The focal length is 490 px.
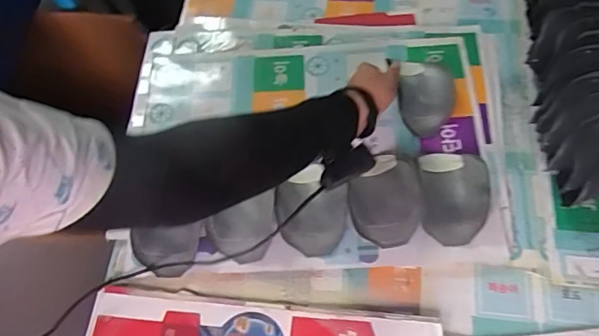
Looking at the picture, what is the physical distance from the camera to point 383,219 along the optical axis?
2.262 ft

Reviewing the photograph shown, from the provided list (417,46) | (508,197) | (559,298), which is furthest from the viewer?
(417,46)

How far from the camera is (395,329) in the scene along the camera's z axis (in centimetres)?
63.1

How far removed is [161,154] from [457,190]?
41.2 cm

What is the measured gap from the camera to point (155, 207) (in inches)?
18.24

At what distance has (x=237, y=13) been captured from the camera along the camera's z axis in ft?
3.042

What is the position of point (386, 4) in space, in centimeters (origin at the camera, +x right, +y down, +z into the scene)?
(15.9, -30.0, 90.7)

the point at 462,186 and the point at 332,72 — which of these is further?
the point at 332,72

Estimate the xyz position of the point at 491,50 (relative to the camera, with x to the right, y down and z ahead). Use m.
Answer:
(0.323, -0.197, 0.830)

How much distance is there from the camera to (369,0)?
92.0 cm

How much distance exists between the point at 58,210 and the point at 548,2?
0.756 metres

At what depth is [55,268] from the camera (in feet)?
4.549

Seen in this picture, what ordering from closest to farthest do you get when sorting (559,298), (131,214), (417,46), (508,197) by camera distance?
(131,214), (559,298), (508,197), (417,46)

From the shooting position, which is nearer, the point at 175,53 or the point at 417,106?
the point at 417,106

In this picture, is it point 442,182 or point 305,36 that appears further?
point 305,36

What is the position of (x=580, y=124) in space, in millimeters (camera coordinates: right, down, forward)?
(374, -57, 658)

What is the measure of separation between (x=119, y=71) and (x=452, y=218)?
3.001 ft

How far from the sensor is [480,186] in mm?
681

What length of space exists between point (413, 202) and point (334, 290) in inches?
6.40

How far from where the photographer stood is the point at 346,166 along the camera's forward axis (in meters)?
0.587

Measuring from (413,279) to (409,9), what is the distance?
48.7 cm

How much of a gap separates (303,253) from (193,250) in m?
0.155

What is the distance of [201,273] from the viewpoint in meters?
0.696
